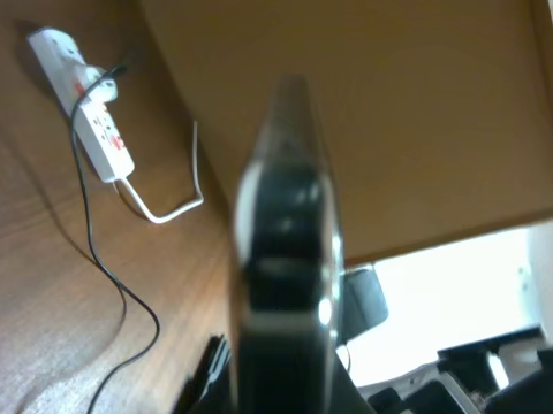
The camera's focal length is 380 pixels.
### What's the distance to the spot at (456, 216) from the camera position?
0.883 metres or so.

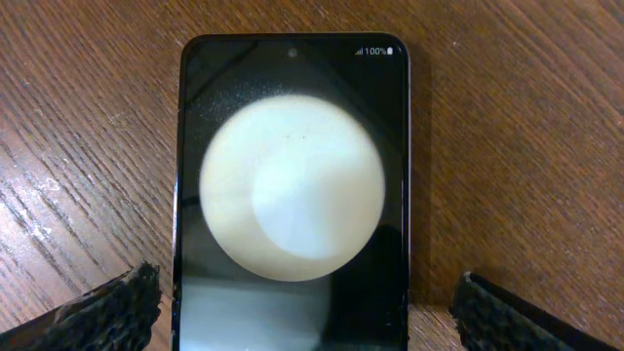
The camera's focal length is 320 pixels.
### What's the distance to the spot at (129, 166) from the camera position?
0.108 metres or so.

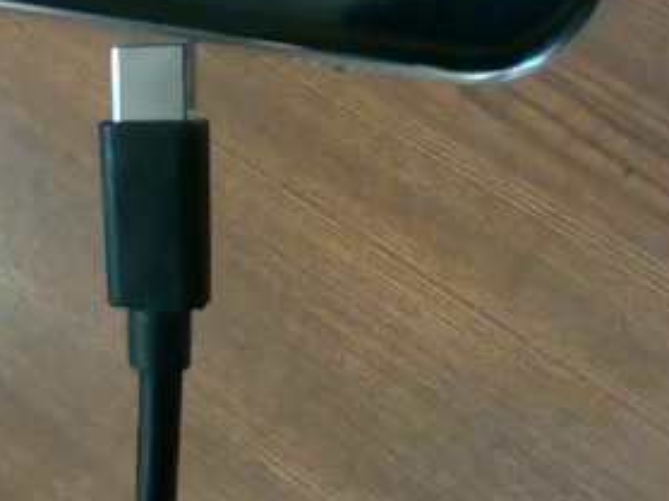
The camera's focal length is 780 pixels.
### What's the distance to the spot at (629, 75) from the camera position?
0.353 metres or so.

